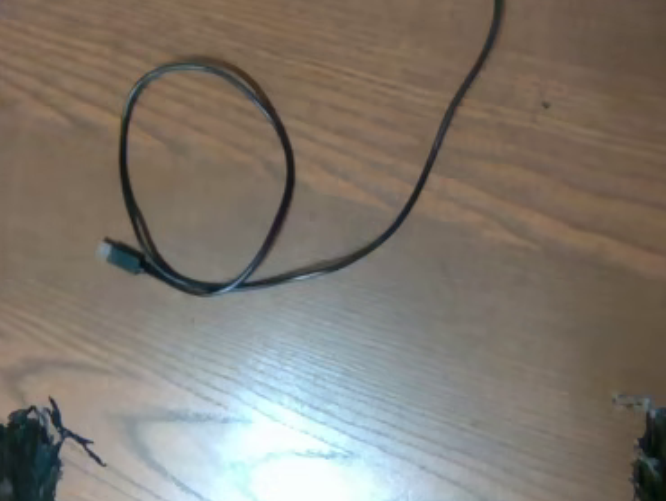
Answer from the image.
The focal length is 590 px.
Is the gripper more to the left than the small plug @ column 119, row 255 is?
Options: Yes | No
No

Estimate depth: the small plug @ column 119, row 255.
Options: 77.0 centimetres | 46.0 centimetres
46.0 centimetres

